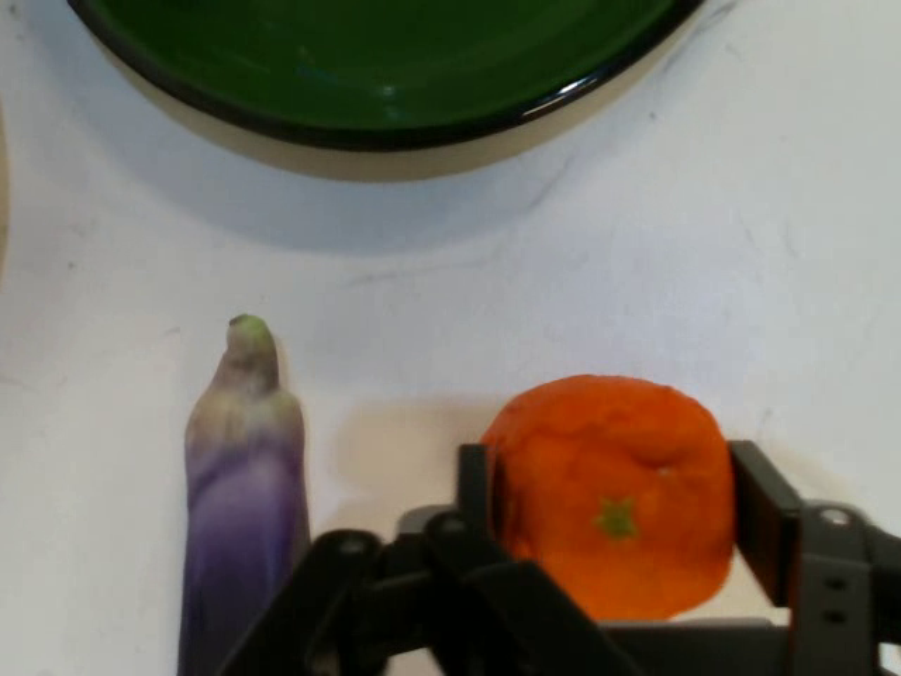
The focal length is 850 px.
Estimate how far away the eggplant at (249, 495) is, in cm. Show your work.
Real size ≈ 3.0 cm
Endpoints: (187, 494), (305, 497)
Size in the image = √((305 − 187)² + (497 − 494)²) = 118 px
Depth = focal length × real size ÷ size in the image = 850 × 3.0 ÷ 118 = 21.6 cm
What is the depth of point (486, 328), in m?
0.25
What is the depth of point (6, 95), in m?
0.27
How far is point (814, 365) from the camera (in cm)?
23.8
